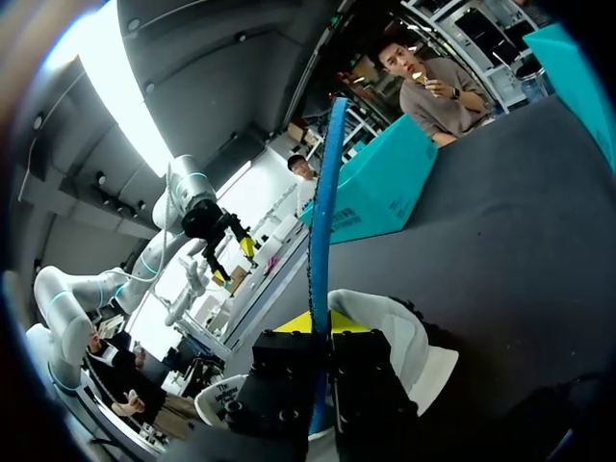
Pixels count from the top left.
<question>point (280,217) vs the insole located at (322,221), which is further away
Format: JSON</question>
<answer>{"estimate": "point (280,217)"}</answer>
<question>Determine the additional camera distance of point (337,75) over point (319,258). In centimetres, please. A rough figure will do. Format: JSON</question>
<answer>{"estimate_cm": 248}</answer>
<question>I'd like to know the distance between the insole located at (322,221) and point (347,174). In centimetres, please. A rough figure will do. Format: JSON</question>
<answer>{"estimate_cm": 72}</answer>
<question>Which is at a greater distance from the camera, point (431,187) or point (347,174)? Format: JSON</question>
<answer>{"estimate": "point (347,174)"}</answer>
